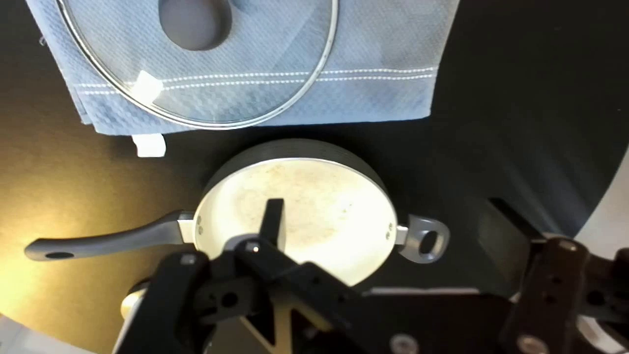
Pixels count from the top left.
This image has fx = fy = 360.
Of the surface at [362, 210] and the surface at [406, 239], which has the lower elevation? The surface at [362, 210].
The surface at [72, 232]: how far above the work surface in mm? 0 mm.
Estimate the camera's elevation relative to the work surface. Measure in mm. 396 mm.
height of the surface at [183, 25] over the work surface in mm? 63 mm.
